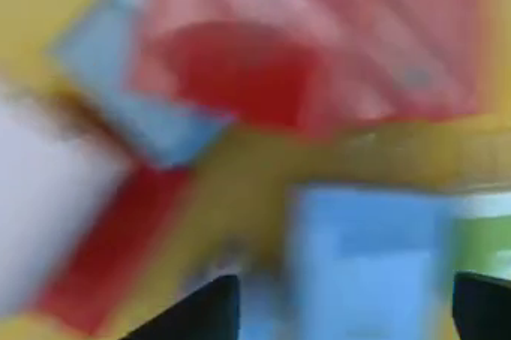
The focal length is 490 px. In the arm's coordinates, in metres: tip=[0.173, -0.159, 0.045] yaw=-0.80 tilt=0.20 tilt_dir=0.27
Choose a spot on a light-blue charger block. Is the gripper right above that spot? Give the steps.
Light-blue charger block: pixel (370, 235)
Where the gripper would land: (332, 257)
Error right in the image ≈ 0.011 m
Error up in the image ≈ 0.006 m
Image right, in the arm's axes = (cos(yaw), sin(yaw)) = (cos(-0.80), sin(-0.80)) = (0.697, -0.717)
Image up, in the arm's axes = (-sin(yaw), cos(yaw)) = (0.717, 0.697)
Move = error right × image right + error up × image up = 0.011 × (0.697, -0.717) + 0.006 × (0.717, 0.697) = (0.012, -0.004) m
Target = tip + move = (0.173, -0.159) + (0.012, -0.004) = (0.185, -0.163) m
Length of the move = √(0.012² + (-0.004)²) = 0.013 m
Lined up (within 0.02 m)? 0.013 < 0.02, so yes
